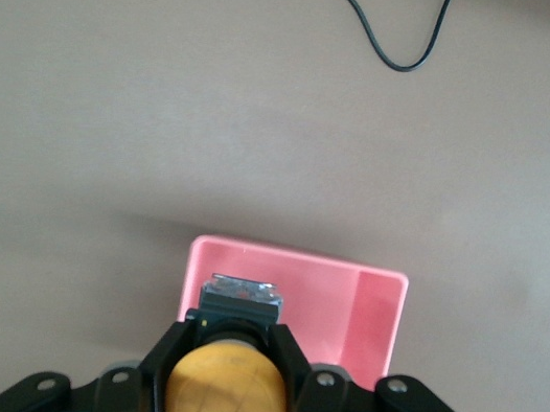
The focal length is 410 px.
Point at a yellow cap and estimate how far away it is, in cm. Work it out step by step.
Pixel: (226, 390)
Endpoints: (166, 395), (284, 395)
Size in pixels = 284 - 166 = 118 px
Actual size ≈ 3.7 cm
Depth = focal length * actual size / size in pixels = 410 * 3.7 / 118 = 12.9 cm
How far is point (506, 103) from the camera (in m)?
0.34
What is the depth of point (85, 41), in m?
0.31
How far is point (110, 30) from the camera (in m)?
0.31
